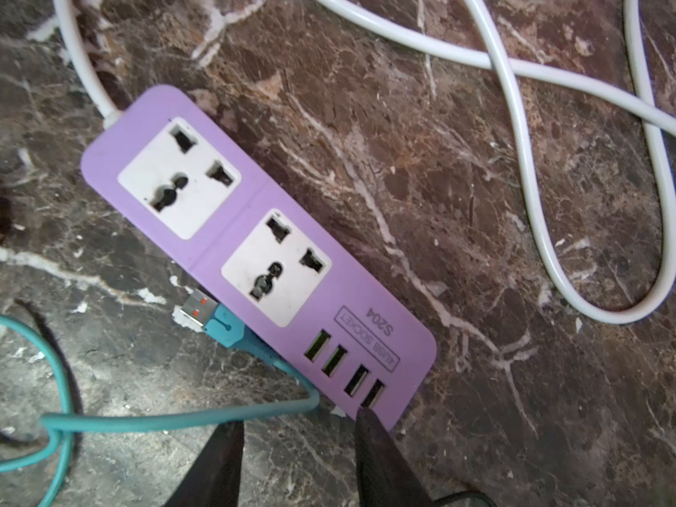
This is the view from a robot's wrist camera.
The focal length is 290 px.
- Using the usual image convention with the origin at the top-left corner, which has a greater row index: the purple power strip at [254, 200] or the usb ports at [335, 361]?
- the usb ports
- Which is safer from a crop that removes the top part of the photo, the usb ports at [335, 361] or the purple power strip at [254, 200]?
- the usb ports
